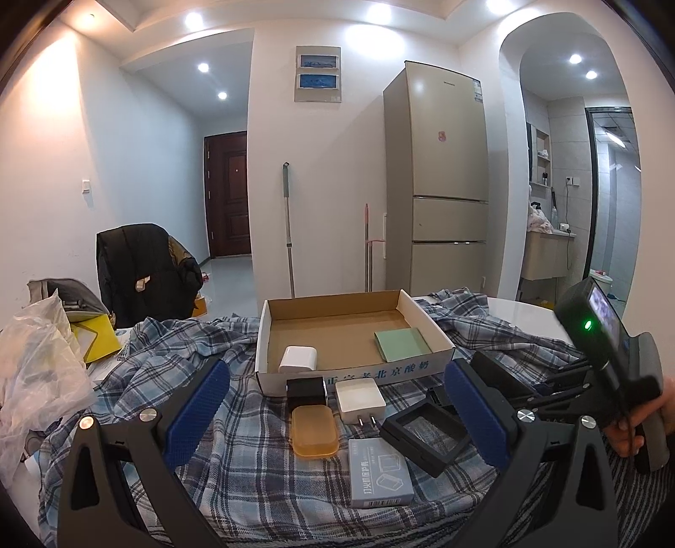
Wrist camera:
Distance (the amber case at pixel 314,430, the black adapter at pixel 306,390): 4.9 centimetres
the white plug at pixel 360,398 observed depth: 24.5 centimetres
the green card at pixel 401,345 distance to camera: 35.6 centimetres
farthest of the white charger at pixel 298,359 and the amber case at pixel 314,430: the white charger
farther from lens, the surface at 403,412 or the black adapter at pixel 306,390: the black adapter at pixel 306,390
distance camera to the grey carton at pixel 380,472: 16.0 centimetres
